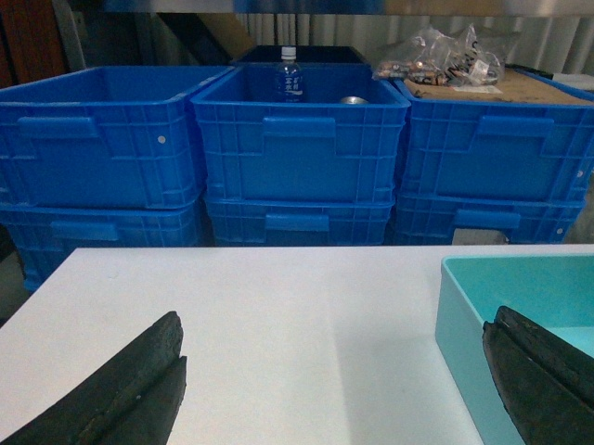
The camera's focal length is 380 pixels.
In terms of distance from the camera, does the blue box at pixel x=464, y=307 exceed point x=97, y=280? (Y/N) N
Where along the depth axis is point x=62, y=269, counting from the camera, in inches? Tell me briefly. In camera coordinates, point x=62, y=269 has a depth of 21.0in.
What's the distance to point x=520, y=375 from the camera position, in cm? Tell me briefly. From the lens, point x=520, y=375 is about 9.0cm away.
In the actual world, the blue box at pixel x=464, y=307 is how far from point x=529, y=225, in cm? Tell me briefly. The direct distance between the blue box at pixel x=464, y=307 and point x=529, y=225 works out to 40.9cm.
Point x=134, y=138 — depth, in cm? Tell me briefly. Seen from the camera, point x=134, y=138 lies at a depth of 51.3cm.
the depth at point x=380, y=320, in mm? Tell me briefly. The camera is separated from point x=380, y=320 by 451mm.
